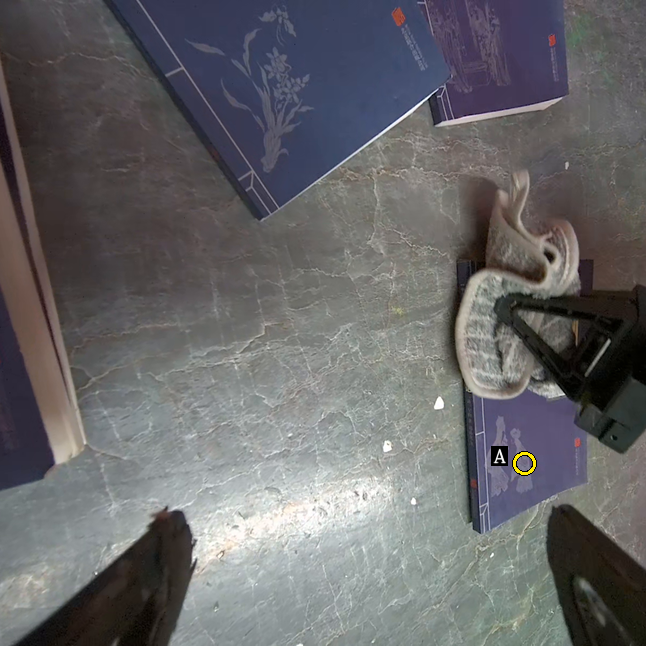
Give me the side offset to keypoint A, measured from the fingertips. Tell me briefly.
Just about 12.4 centimetres to the right.
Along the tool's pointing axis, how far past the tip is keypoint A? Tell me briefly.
About 14.7 centimetres, forward only.
